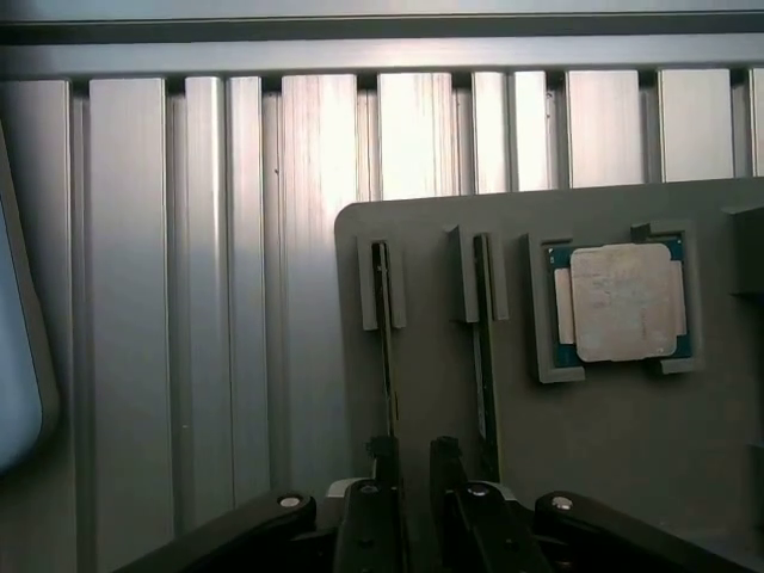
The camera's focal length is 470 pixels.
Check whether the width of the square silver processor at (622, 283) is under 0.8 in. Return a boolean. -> false
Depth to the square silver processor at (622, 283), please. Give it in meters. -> about 0.175 m
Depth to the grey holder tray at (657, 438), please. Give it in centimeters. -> about 18.7 cm
